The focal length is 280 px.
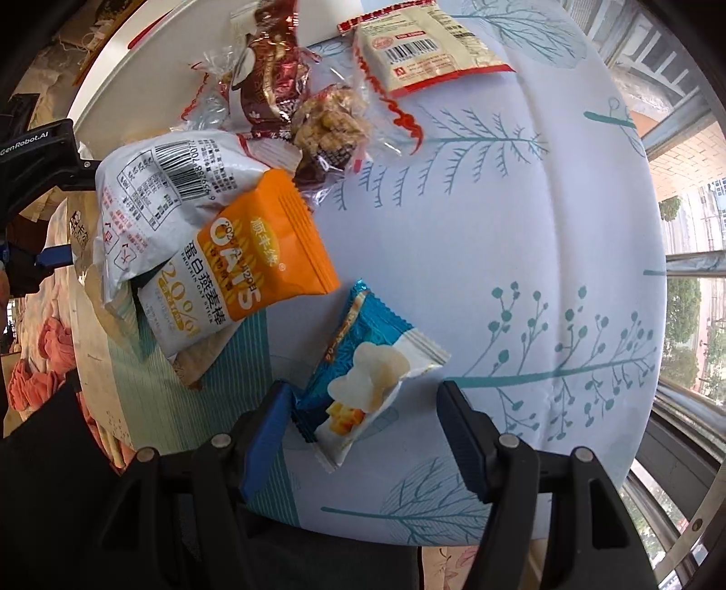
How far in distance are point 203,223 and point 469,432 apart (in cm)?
13.4

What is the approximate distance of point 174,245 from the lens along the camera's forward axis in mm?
103

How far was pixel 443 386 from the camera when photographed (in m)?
0.112

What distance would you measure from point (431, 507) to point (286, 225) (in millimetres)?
168

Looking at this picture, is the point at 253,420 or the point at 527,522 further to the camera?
the point at 253,420

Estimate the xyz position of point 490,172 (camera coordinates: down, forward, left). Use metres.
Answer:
(-0.063, 0.104, -0.057)

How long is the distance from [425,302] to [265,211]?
7.6 cm

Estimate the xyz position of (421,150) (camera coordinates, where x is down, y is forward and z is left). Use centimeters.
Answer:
(-7.5, 11.0, -2.6)

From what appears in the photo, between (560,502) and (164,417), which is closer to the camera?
(560,502)

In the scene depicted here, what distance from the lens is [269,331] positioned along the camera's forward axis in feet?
0.461

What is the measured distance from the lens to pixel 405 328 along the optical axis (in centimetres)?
11.7

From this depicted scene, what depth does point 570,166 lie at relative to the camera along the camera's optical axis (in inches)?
3.61

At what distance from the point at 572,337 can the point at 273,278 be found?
133mm

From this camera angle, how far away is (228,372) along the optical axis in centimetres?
15.3

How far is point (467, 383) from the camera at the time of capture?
0.120 metres

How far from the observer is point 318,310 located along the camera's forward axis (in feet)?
0.434

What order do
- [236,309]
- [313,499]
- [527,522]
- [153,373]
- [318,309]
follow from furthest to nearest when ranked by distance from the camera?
[153,373] > [313,499] > [318,309] > [236,309] > [527,522]

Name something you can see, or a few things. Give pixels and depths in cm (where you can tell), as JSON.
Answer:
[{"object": "white bag", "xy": [167, 181], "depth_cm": 8.1}, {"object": "blue-and-white snack packet", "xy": [367, 371], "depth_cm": 10.8}, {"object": "red-edged packet", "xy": [421, 41]}]
